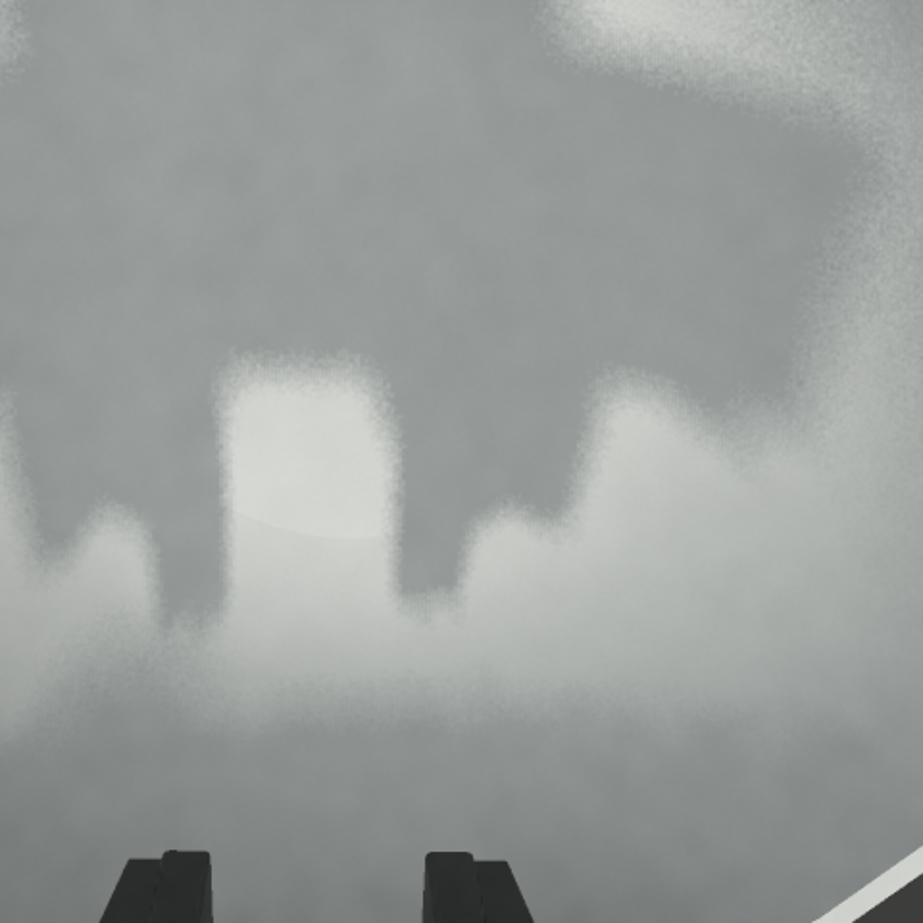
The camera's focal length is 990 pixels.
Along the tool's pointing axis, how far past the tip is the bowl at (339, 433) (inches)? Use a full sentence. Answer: In the gripper's forward direction, the gap from the tips to the bowl measures 1.8 inches.
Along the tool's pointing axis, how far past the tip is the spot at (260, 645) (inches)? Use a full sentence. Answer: In the gripper's forward direction, the gap from the tips to the spot at (260, 645) measures 1.6 inches.
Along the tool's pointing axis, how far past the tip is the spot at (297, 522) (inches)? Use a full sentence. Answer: In the gripper's forward direction, the gap from the tips to the spot at (297, 522) measures 1.8 inches.
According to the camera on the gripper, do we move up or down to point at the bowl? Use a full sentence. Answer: Going by the hand-eye camera, the hand must shift toward the bowl up.
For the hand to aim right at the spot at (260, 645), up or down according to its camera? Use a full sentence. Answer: The gripper, to aim squarely at the spot at (260, 645), must move in the image up.
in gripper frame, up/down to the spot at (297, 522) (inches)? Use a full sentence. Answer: In the tool frame, the up-or-down offset from the tool line to the spot at (297, 522) is 1.2 inches up.
